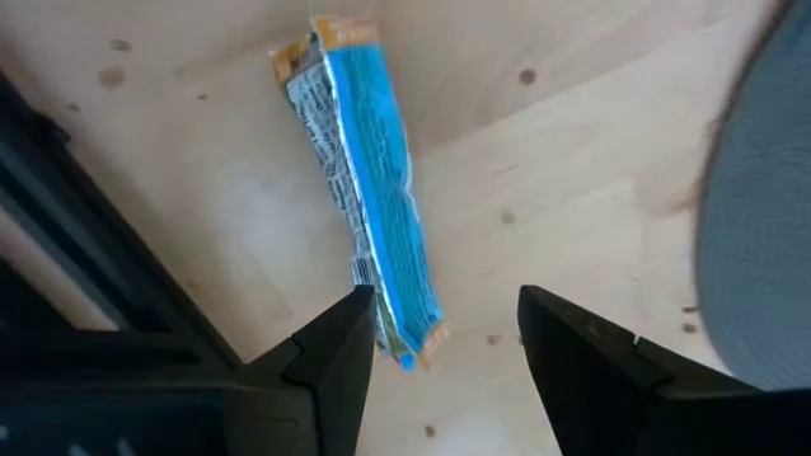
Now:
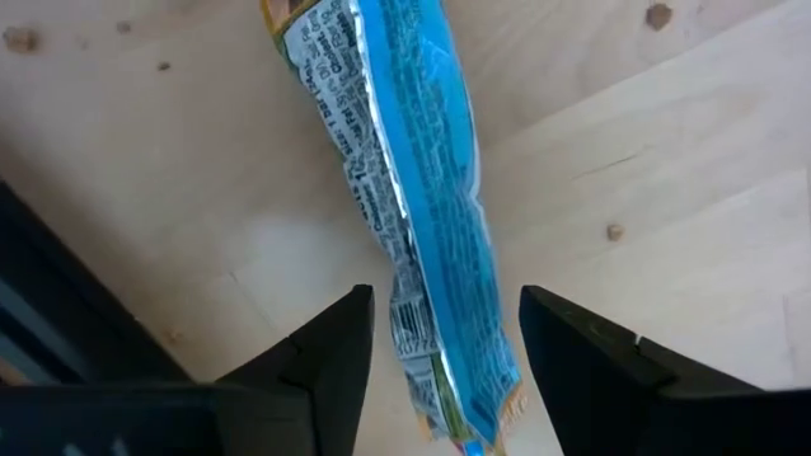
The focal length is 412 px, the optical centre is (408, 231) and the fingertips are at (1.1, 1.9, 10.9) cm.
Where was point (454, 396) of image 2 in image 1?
[393, 322]
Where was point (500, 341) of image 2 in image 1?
[427, 289]
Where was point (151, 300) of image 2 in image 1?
[181, 259]
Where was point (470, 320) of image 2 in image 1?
[404, 272]
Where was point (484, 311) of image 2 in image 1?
[415, 266]
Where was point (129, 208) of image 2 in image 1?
[168, 192]
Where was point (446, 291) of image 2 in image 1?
[387, 251]
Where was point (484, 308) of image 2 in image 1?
[415, 263]
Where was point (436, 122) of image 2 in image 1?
[381, 142]
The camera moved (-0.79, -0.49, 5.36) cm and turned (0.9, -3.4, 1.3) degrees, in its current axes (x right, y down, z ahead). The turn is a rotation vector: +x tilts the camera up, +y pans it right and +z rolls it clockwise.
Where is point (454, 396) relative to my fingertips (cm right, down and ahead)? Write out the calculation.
Match in image 1: (393, 322)
Lens distortion: small
Without the rotation = (393, 322) rotated by (-0.9, 3.4, -1.3) degrees = (420, 329)
Disparity in y = 329 − 396 = -67 px
Pixels from centre = 329 − 231 = 98 px
Depth = (focal length × move down − pixels from centre × move ahead) ÷ disparity = (412 × (-0.49) − 98 × 5.36) ÷ (-67) = (-201.88 − 525.28) ÷ (-67) = -727.16 ÷ (-67) = 10.9 cm
Right of the camera = (x − centre x) × depth ÷ focal length = (454 − 408) × 10.9 ÷ 412 = 1.2 cm
Down from the camera = (y − centre y) × depth ÷ focal length = (396 − 231) × 10.9 ÷ 412 = 4.4 cm
From the fingertips = (right, down, depth) − fingertips = (1.2, 4.4, 10.9) − (1.1, 1.9, 10.9) = (0.1, 2.5, 0.0) cm
Would the fingertips close on that exact spot? no
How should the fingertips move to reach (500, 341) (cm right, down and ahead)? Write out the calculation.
Match in image 1: (427, 289)
Lens distortion: small
Without the rotation = (427, 289) rotated by (-0.9, 3.4, -1.3) degrees = (453, 295)
Disparity in x = 453 − 500 = -47 px
Pixels from centre = 453 − 408 = 45 px
Depth = (focal length × move right − pixels from centre × move ahead) ÷ disparity = (412 × (-0.79) − 45 × 5.36) ÷ (-47) = (-325.48 − 241.2) ÷ (-47) = -566.68 ÷ (-47) = 12.1 cm
Right of the camera = (x − centre x) × depth ÷ focal length = (500 − 408) × 12.1 ÷ 412 = 2.7 cm
Down from the camera = (y − centre y) × depth ÷ focal length = (341 − 231) × 12.1 ÷ 412 = 3.2 cm
From the fingertips = (right, down, depth) − fingertips = (2.7, 3.2, 12.1) − (1.1, 1.9, 10.9) = (1.6, 1.3, 1.2) cm
Would the fingertips close on that exact spot? maybe
